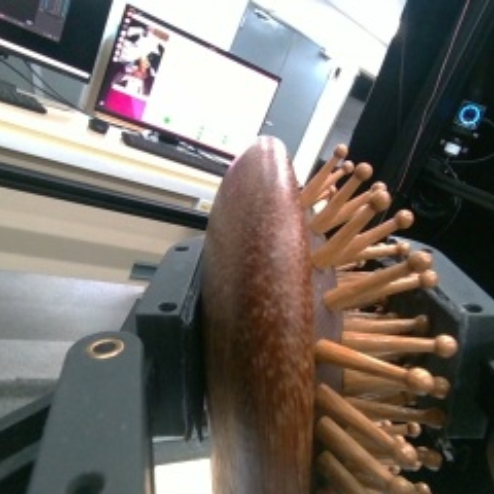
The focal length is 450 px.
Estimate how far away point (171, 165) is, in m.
1.44
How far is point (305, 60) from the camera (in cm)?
450.0
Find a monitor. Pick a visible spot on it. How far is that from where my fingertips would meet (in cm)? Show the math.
Where the fingertips would meet: pixel (292, 276), depth ~ 11.4 cm
Monitor: pixel (182, 87), depth ~ 157.7 cm
Ahead = object depth - fingertip depth = 157.7 - 11.4 = 146.3 cm
Right of the fingertips ~ -26.6 cm
Down from the fingertips ~ -57.1 cm
Total distance = sqrt(ahead**2 + right**2 + down**2) = sqrt(146.3**2 + (-26.6)**2 + (-57.1)**2) = 159.3 cm
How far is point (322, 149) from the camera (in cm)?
495.7
